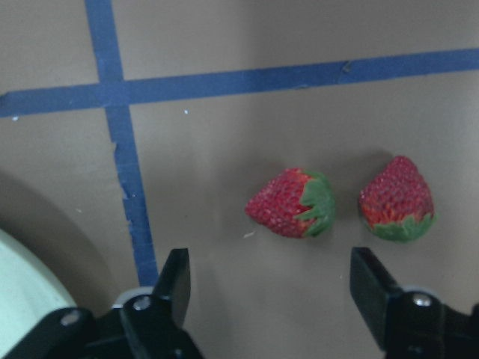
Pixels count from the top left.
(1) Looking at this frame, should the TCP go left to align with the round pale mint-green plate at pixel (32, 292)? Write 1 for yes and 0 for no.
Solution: 1
